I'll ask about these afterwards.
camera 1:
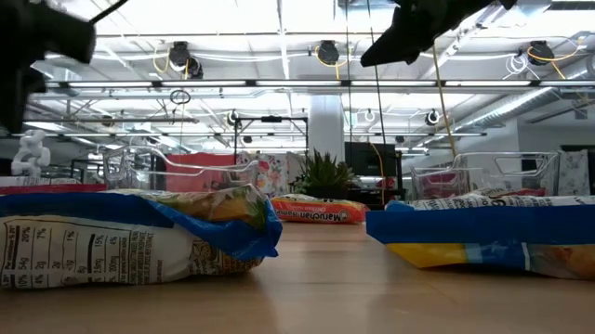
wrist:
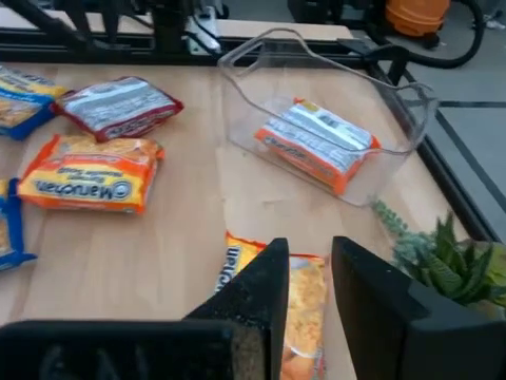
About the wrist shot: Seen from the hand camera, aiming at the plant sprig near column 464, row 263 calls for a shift down.
